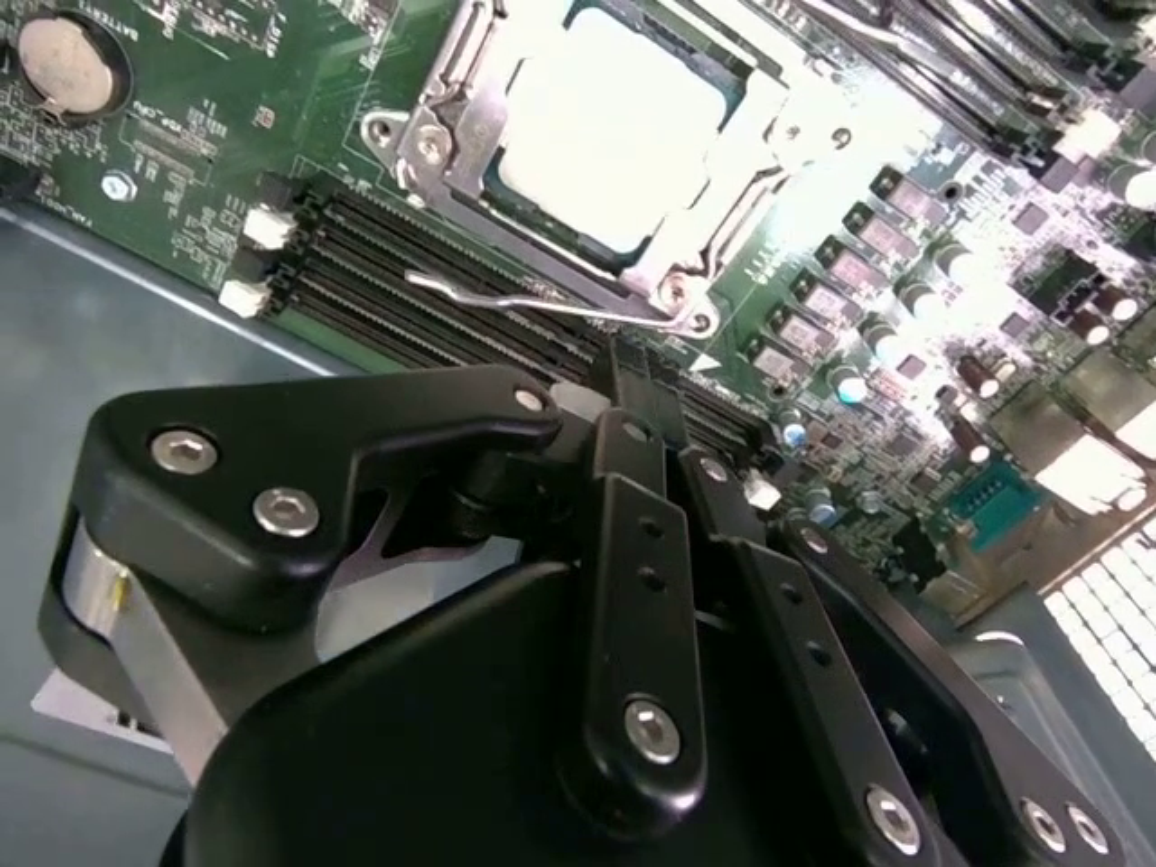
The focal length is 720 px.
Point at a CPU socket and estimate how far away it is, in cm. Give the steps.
Location: (600, 136)
Opposite edges: (441, 52), (770, 202)
Apparent span = sqrt((770 - 441)**2 + (202 - 52)**2) = 362 px
True span ~ 8.3 cm
Depth = focal length * true span / apparent span = 720 * 8.3 / 362 = 16.5 cm
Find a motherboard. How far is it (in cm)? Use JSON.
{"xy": [864, 221], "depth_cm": 17.4}
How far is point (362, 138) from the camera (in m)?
0.171
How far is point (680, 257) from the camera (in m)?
0.179
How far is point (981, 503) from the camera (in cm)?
21.7
